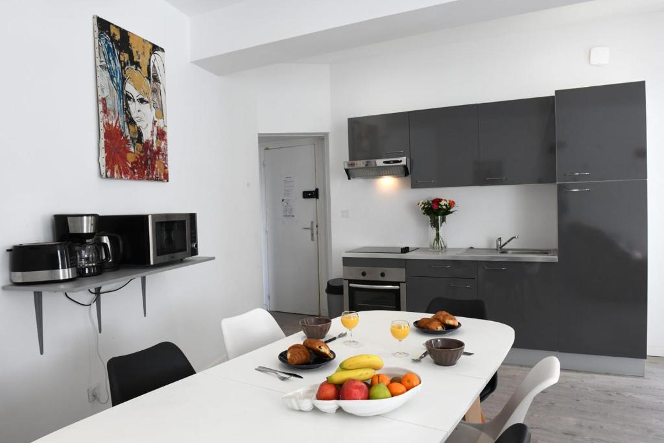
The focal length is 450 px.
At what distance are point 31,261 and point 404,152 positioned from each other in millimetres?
3167

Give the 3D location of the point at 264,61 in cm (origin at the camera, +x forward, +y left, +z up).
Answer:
(368, 55, 131)

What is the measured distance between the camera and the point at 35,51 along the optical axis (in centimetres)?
230

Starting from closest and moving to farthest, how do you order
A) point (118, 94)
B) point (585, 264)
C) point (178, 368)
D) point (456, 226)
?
point (178, 368) → point (118, 94) → point (585, 264) → point (456, 226)

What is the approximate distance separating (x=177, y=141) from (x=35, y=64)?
1.17 m

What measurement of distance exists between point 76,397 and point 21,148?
4.49ft

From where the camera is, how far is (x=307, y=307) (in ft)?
18.0

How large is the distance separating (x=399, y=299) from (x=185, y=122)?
7.79 feet

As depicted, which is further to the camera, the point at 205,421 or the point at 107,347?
the point at 107,347

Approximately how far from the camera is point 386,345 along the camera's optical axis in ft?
6.22

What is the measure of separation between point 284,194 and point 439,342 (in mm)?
4107

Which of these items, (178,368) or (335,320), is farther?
(335,320)

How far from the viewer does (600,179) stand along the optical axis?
342 centimetres

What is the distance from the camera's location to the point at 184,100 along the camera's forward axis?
3.49 meters

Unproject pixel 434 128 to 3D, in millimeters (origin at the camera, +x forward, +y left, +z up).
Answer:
(4152, -948, 855)

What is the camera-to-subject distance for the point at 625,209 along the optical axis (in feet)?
11.0

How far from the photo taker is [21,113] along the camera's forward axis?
221cm

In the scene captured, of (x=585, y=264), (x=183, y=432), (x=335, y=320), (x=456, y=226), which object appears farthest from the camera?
(x=456, y=226)

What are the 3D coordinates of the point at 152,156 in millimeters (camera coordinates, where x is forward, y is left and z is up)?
(3107, 1238, 448)

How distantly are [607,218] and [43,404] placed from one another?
3848mm

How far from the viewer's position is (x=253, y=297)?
445 cm

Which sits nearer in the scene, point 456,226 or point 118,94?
point 118,94

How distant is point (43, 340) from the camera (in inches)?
90.1
